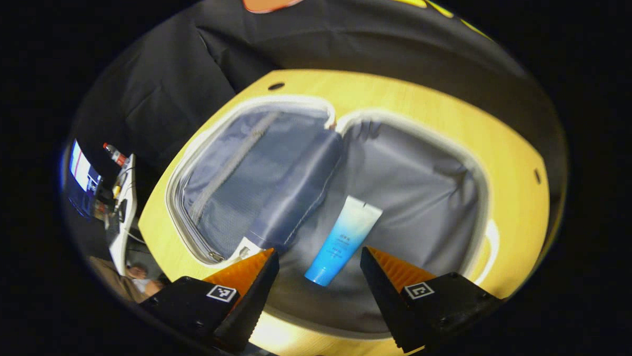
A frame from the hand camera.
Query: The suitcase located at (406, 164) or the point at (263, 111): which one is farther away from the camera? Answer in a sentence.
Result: The point at (263, 111) is farther.
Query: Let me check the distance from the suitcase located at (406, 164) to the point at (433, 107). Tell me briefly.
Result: Estimated: 7.8 in.
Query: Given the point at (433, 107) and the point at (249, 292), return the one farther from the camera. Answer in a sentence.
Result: That would be the point at (433, 107).
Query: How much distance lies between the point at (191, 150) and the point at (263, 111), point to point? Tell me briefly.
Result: Best guess: 5.8 in.
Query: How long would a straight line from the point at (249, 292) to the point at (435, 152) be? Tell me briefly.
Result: ~10.2 in
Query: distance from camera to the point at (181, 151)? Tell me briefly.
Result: 13.6 in, roughly.
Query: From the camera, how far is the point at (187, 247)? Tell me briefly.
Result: Around 5.7 in.
